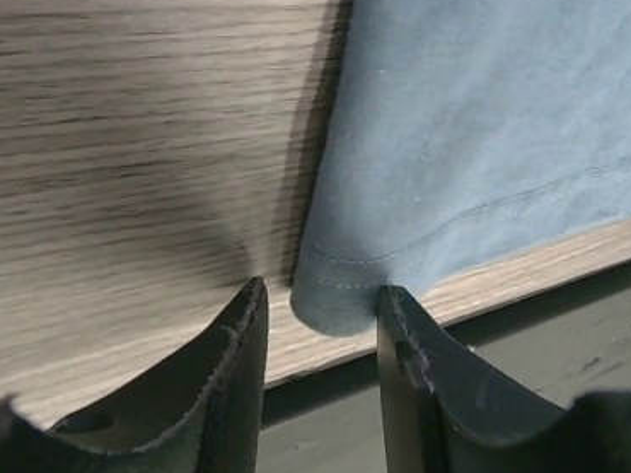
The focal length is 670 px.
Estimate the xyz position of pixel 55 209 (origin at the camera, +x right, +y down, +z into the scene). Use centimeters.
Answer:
(-4.4, -0.5, 11.4)

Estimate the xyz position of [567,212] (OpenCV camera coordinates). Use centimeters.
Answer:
(7.3, -0.7, 19.2)

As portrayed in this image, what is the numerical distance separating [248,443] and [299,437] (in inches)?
3.97

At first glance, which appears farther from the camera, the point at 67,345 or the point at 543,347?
the point at 543,347

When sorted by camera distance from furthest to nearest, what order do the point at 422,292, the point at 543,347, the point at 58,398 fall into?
1. the point at 543,347
2. the point at 422,292
3. the point at 58,398

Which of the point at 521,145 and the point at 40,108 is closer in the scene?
the point at 40,108

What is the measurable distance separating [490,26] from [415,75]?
0.063 feet

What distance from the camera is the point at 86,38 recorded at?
0.10 metres

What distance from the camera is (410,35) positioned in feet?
0.40

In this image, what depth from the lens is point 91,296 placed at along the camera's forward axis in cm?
13.1

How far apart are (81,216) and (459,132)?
3.15 inches

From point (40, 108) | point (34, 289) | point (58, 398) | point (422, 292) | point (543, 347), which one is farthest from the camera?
point (543, 347)

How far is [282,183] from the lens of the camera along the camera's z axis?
0.453 feet

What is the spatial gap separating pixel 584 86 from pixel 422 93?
0.06m

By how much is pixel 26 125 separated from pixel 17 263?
2.7cm

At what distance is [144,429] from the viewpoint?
7.1 cm

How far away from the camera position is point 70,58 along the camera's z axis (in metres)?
0.10

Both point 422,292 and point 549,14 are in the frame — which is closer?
point 549,14

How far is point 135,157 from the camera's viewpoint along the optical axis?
0.12m

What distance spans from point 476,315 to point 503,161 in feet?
0.25

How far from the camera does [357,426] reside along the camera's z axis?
0.714 ft

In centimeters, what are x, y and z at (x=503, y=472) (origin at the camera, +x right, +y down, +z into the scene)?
(1.3, 1.6, 4.7)

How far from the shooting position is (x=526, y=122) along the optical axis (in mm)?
158
